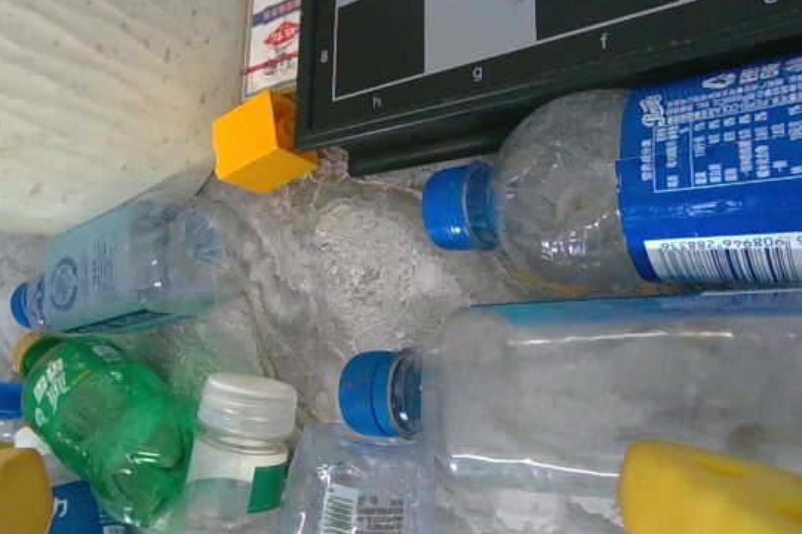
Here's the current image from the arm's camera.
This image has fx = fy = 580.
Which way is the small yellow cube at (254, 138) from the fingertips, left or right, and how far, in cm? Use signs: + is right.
-3.5
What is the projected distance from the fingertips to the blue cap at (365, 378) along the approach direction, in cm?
9.4
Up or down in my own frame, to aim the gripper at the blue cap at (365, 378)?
down
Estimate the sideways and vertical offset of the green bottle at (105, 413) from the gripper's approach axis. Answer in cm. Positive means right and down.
[-10.5, 11.0]
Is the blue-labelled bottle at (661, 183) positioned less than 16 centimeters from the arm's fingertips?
yes
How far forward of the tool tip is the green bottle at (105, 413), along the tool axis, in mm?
143
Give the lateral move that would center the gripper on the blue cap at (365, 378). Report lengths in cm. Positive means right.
1.2
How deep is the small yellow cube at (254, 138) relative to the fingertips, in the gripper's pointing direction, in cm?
19.5
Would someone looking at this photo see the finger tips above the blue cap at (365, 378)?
no
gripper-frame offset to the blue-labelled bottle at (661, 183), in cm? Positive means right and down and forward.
[8.0, -2.8, 6.4]
